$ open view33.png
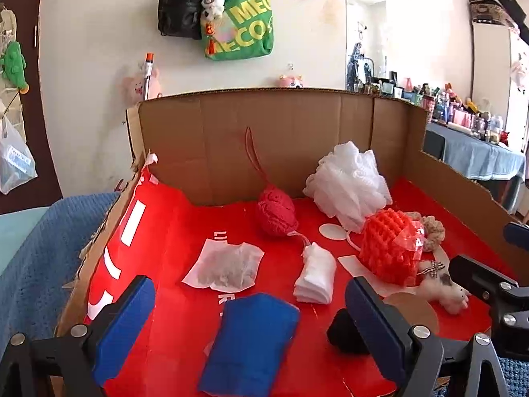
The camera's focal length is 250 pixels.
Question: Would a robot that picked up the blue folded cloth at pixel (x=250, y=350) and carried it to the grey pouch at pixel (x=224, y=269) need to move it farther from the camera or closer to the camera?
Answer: farther

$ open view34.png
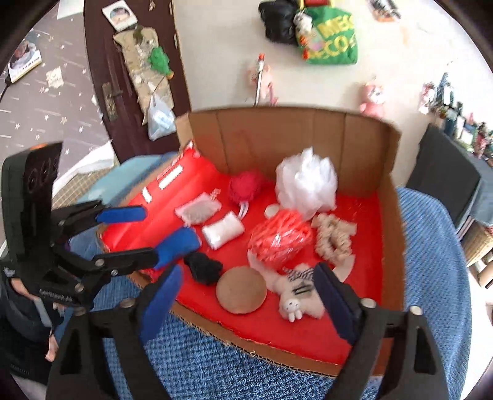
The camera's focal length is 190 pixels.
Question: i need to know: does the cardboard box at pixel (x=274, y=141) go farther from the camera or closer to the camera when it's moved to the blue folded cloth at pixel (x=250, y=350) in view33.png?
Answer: closer

